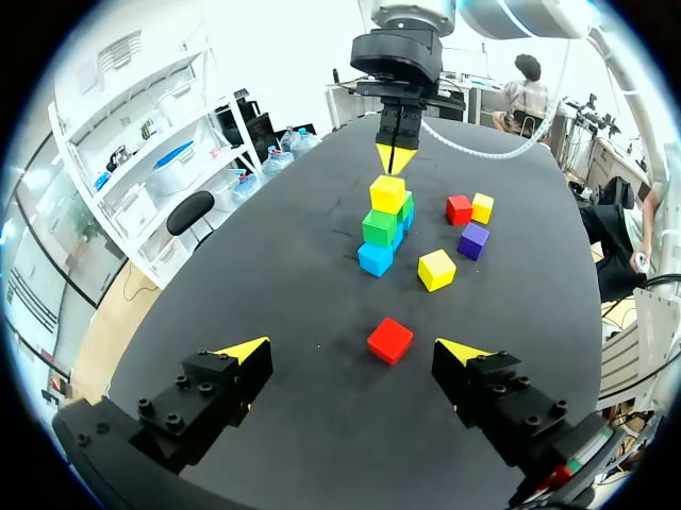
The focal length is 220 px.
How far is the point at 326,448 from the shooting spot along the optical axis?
0.497 ft

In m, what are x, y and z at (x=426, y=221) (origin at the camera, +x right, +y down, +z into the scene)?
(0.111, -0.056, 0.314)

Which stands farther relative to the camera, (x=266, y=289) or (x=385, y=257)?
(x=266, y=289)

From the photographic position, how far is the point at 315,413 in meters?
0.177

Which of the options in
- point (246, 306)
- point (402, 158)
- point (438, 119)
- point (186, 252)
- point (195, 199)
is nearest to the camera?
point (402, 158)

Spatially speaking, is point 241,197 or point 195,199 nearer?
point 195,199

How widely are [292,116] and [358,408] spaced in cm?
270.2

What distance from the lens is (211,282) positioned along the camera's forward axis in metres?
0.306

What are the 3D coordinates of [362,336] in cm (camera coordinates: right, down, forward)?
(1.2, 7.9, 22.3)

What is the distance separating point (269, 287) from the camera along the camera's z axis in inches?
11.12

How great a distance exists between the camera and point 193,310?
10.86 inches

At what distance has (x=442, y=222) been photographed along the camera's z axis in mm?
307

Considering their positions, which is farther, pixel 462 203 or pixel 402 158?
pixel 462 203

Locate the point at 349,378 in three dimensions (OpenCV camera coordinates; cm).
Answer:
(-0.1, 11.6, 19.6)

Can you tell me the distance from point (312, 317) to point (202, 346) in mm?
163

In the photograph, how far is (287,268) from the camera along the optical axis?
0.298 metres

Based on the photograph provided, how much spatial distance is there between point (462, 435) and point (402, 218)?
0.250m

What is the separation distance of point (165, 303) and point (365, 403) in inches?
14.48

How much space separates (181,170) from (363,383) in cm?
147.7

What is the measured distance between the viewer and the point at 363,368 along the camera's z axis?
201 mm

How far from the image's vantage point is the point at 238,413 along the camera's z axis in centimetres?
6.2

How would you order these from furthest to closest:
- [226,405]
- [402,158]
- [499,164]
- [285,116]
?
1. [285,116]
2. [499,164]
3. [402,158]
4. [226,405]

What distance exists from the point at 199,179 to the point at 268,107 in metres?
1.276
